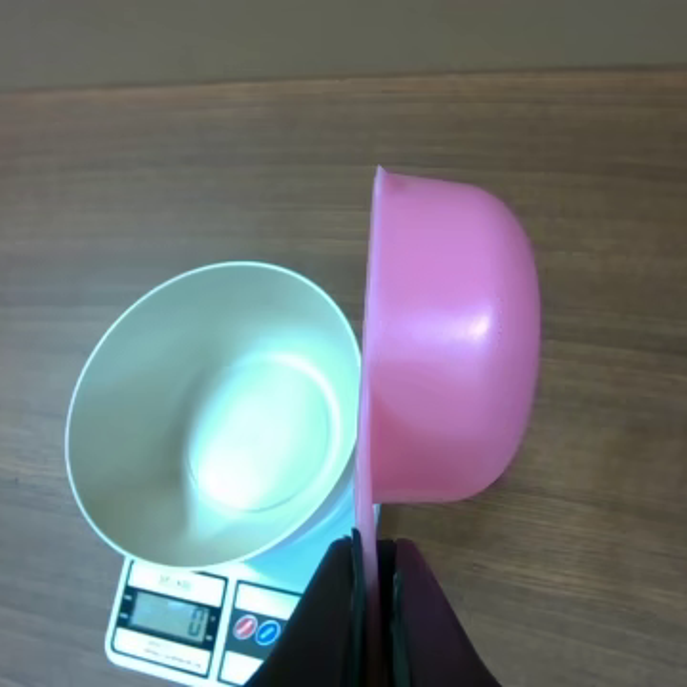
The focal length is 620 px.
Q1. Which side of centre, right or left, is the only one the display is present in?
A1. Left

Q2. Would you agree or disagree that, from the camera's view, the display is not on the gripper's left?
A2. Disagree

